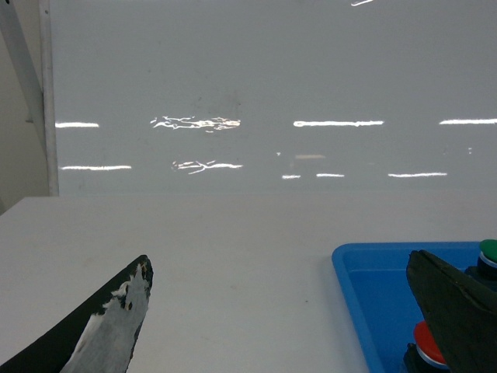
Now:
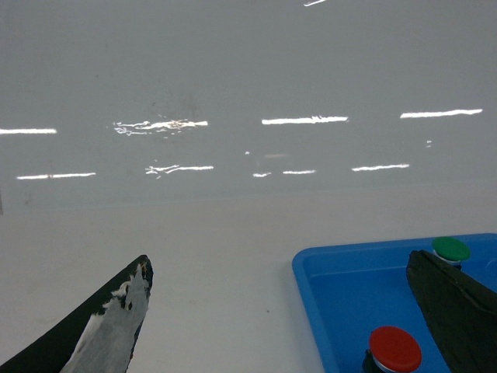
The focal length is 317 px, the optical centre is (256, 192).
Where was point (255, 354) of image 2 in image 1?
[295, 339]
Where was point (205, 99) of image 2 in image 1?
[249, 96]
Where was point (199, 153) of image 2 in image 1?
[241, 148]
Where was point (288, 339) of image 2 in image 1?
[327, 328]
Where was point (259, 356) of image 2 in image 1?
[299, 341]
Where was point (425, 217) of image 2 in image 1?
[465, 223]
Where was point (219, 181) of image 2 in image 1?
[258, 176]
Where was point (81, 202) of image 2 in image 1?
[127, 189]
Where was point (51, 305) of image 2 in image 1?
[105, 280]
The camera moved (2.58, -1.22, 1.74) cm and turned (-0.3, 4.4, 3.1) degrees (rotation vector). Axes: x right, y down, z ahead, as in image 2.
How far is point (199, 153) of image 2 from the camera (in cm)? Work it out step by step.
Same point in image 1: (241, 148)
Lens distortion: small
Without the rotation = (241, 148) rotated by (0.3, -4.4, -3.1) degrees = (214, 148)
Disparity in x = 214 − 199 = 15 px
Pixels from centre = 214 − 256 = -42 px
Depth = (focal length × move right − pixels from centre × move ahead) / disparity = (317 × 2.58 − (-42) × 1.74) / 15 = (817.86 − (-73.08)) / 15 = 890.94 / 15 = 59.4 cm
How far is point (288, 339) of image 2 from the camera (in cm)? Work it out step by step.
Same point in image 1: (327, 328)
Lens distortion: small
Without the rotation = (327, 328) rotated by (0.3, -4.4, -3.1) degrees = (309, 321)
Disparity in x = 309 − 288 = 21 px
Pixels from centre = 309 − 256 = 53 px
Depth = (focal length × move right − pixels from centre × move ahead) / disparity = (317 × 2.58 − 53 × 1.74) / 21 = (817.86 − 92.22) / 21 = 725.64 / 21 = 34.6 cm
